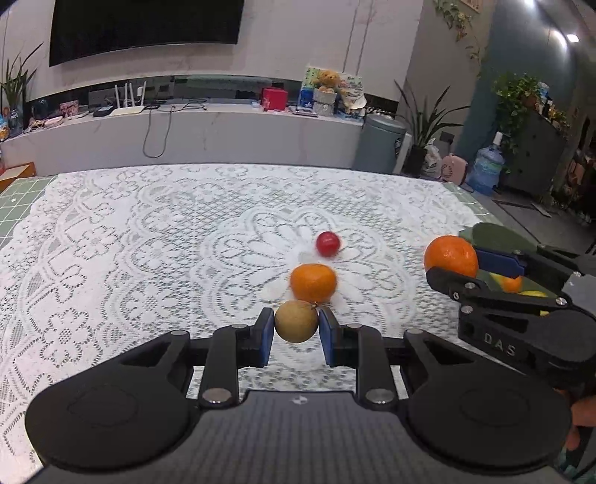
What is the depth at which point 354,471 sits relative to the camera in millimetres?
37

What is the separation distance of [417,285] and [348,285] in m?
0.095

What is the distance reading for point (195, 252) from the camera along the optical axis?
30.4 centimetres

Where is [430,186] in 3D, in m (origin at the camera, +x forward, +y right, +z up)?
(0.619, 0.323, 0.154)

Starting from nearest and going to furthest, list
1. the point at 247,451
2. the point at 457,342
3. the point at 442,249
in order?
the point at 247,451
the point at 442,249
the point at 457,342

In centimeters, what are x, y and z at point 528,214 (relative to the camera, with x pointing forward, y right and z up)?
(200.1, 222.2, 33.1)

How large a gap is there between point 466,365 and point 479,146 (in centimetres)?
287.6

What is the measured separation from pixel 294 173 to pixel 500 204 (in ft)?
7.571

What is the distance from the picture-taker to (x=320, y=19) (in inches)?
50.40

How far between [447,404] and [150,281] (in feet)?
0.917

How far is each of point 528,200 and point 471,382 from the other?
3597 mm

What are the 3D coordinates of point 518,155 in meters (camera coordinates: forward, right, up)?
(1.964, 2.136, 0.906)

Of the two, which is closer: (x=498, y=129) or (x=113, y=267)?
(x=113, y=267)

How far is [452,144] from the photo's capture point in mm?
2112

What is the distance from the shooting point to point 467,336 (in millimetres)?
126

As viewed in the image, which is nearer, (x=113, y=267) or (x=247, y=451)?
(x=247, y=451)

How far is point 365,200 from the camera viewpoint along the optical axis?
48.3 cm

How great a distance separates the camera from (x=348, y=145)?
1625mm

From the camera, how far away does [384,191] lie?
0.534 m

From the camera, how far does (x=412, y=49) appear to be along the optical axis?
1.499 meters

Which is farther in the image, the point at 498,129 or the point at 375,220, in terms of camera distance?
the point at 498,129

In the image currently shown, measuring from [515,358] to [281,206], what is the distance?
1.183 ft

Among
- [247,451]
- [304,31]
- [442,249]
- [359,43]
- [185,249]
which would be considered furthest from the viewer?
[359,43]
